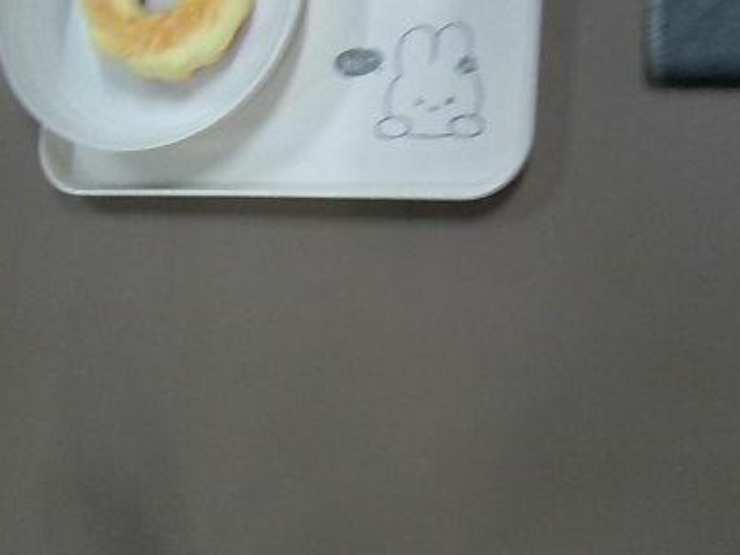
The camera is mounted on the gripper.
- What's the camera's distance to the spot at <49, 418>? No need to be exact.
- approximately 54 cm
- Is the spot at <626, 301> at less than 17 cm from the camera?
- no
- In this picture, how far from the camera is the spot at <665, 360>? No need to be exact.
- approximately 40 cm
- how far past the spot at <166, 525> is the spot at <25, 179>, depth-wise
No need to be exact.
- approximately 8 cm
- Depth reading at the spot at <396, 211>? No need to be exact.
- approximately 47 cm
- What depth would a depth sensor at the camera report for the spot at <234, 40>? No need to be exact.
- approximately 51 cm
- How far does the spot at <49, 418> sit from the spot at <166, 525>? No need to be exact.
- approximately 10 cm
